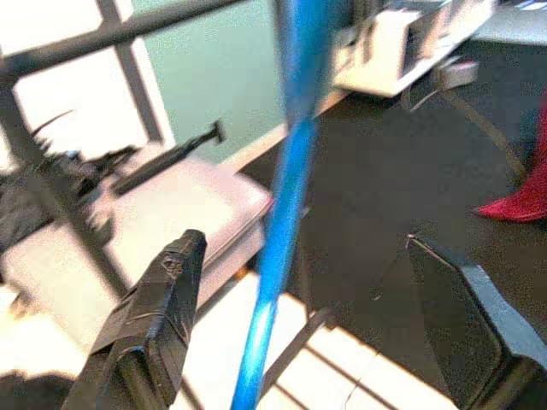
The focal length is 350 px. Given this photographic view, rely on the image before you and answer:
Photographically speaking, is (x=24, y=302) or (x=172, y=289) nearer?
(x=172, y=289)

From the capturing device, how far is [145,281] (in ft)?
0.261

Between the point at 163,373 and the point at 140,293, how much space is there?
0.018 m

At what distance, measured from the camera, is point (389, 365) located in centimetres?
78.6

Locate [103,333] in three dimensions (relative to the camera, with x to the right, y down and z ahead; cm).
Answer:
(-3.6, 2.8, 6.9)

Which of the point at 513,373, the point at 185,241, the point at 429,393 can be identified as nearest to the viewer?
the point at 513,373

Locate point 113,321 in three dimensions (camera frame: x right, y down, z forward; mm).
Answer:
(-35, 26, 72)

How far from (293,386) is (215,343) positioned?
0.753ft

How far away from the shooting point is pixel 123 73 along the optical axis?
0.997 m

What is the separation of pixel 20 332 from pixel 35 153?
986 millimetres

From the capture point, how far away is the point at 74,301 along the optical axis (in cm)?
62.8

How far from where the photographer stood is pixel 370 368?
0.779 m

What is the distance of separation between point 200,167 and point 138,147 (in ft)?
0.761

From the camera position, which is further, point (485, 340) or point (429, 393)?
point (429, 393)

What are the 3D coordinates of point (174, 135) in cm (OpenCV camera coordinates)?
(-36.5, -22.4, 121.3)

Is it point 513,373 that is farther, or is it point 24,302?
point 24,302

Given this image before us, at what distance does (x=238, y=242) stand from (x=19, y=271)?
0.479m

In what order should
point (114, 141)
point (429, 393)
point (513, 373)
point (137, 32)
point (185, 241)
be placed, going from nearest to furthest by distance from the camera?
point (513, 373) → point (185, 241) → point (137, 32) → point (429, 393) → point (114, 141)

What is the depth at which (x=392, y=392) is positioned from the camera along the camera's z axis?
2.410 feet

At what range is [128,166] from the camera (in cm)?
94.3

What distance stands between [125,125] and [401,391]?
1.035 meters

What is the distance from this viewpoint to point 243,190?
0.888 m

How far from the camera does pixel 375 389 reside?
29.08 inches
